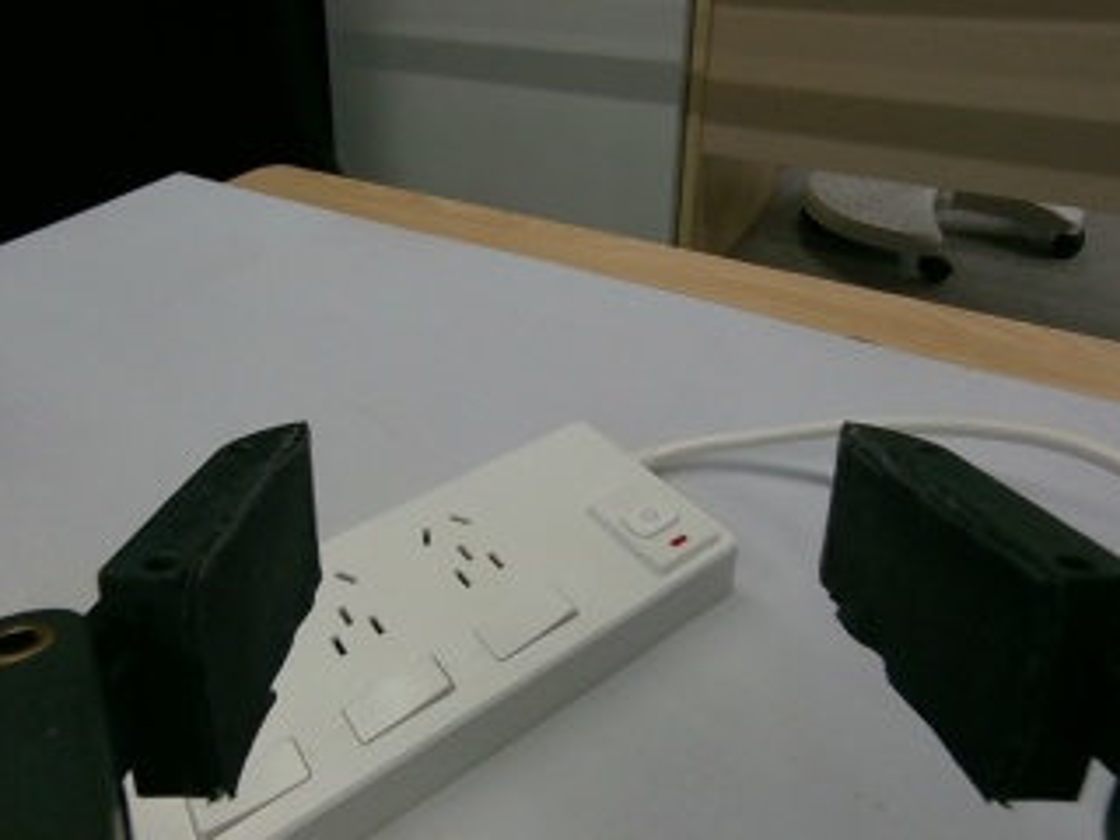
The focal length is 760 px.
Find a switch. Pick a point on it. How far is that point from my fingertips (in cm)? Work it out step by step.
Where the fingertips would meet: at (563, 464), depth: about 11.2 cm
Switch: at (418, 684), depth: about 21.4 cm
Ahead = object depth - fingertip depth = 21.4 - 11.2 = 10.2 cm
Right of the fingertips: about -3.3 cm
Down from the fingertips: about 6.8 cm
Distance = sqrt(ahead^2 + right^2 + down^2) = sqrt(10.2^2 + (-3.3)^2 + 6.8^2) = 12.7 cm
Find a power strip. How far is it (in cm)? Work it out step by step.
Location: (512, 586)
Edges: (359, 529), (503, 745)
Size in pixels = sqrt((503 - 359)^2 + (745 - 529)^2) = 260 px
Actual size: about 8.6 cm
Depth = focal length * actual size / size in pixels = 760 * 8.6 / 260 = 25.1 cm
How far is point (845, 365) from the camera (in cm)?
36.6
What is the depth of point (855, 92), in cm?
125.3
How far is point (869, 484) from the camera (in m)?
0.089
